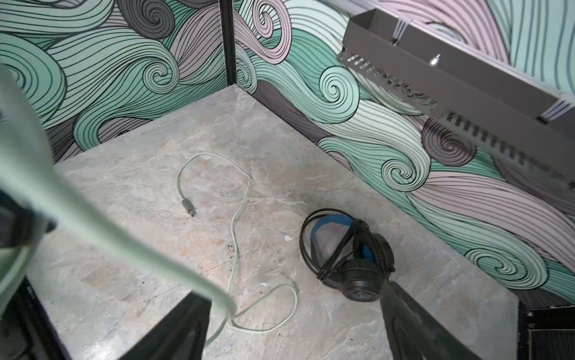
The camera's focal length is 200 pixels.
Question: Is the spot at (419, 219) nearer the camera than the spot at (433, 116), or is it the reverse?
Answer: spot at (433, 116)

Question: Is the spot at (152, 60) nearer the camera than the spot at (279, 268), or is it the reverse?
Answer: spot at (279, 268)

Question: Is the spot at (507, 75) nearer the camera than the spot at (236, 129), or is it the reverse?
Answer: spot at (507, 75)

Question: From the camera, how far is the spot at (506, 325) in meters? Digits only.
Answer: 0.495

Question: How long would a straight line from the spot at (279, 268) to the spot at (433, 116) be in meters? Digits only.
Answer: 0.418

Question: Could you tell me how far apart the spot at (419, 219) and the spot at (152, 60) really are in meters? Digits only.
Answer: 0.928

